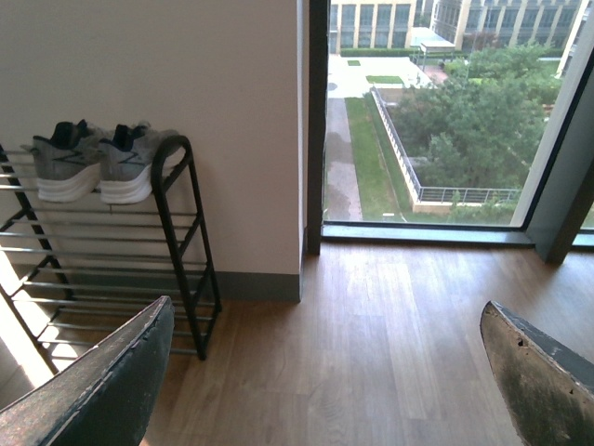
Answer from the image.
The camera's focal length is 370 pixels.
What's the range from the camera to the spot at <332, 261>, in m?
1.320 meters
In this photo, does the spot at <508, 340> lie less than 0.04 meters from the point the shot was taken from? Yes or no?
no
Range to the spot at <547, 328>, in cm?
105.3 centimeters
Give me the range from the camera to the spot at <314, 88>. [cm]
98.1 centimeters
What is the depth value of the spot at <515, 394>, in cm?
8.4 centimeters
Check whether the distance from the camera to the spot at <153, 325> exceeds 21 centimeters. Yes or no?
no
